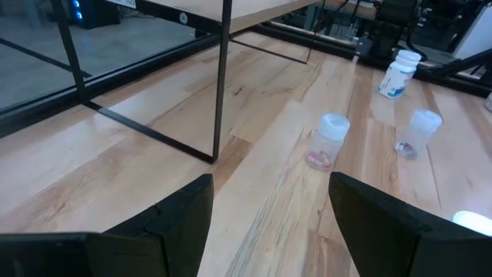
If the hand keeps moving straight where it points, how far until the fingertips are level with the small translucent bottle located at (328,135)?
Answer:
159 millimetres
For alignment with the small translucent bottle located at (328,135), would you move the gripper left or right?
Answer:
right
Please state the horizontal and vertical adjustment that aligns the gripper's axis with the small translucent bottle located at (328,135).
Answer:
right by 76 millimetres and down by 31 millimetres
